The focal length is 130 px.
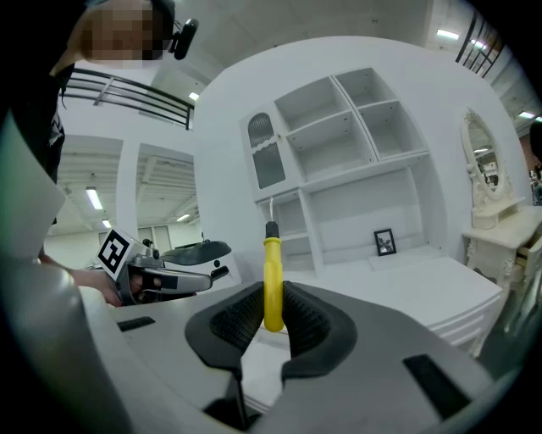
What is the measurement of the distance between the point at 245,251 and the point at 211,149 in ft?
4.44

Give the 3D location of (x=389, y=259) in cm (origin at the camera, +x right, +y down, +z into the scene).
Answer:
(65.3, 23.4, 56.4)

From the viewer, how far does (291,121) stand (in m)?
0.89

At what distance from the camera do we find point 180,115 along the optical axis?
167.3 centimetres

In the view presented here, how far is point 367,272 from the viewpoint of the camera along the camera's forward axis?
545 mm

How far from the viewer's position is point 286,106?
75.1 cm

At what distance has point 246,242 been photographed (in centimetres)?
121.8

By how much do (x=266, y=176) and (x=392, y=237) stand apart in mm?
874

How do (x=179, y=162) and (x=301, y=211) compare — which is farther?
(x=179, y=162)

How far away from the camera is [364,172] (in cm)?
57.3

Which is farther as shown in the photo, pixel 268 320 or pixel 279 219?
pixel 279 219

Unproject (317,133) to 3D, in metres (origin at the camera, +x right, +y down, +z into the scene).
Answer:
(0.264, -0.526, 0.683)

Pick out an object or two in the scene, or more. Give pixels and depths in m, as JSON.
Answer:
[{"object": "screwdriver", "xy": [271, 280], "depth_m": 0.108}]

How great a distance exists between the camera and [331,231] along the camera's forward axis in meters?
0.83

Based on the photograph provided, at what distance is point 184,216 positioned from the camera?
4.89m

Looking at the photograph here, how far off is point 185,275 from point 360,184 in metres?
0.94

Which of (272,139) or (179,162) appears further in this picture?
(179,162)

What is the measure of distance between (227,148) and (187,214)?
488.2cm
